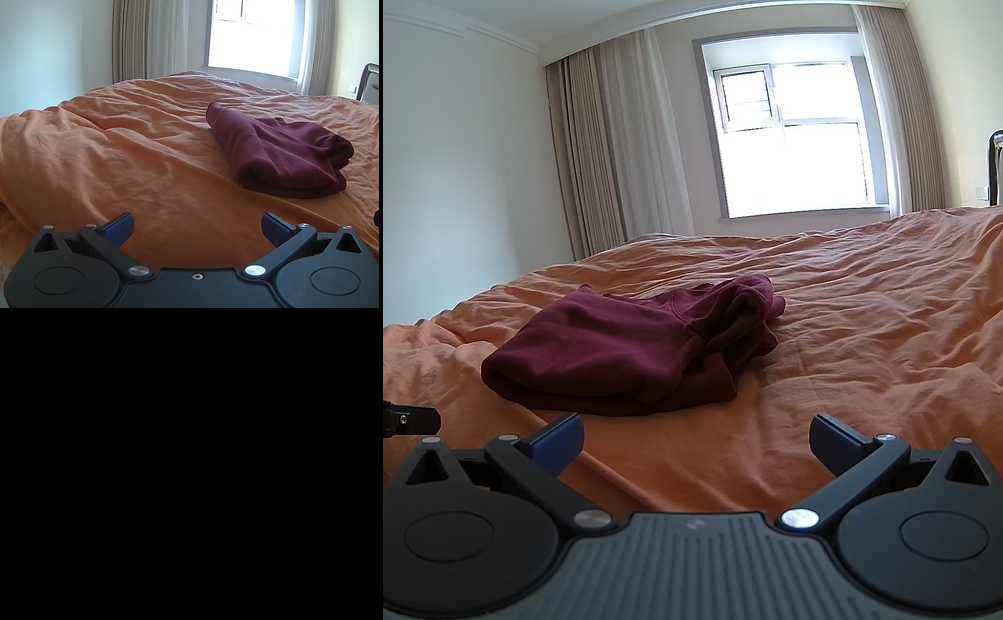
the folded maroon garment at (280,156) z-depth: 0.25 m
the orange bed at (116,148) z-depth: 0.30 m
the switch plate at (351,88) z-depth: 1.70 m
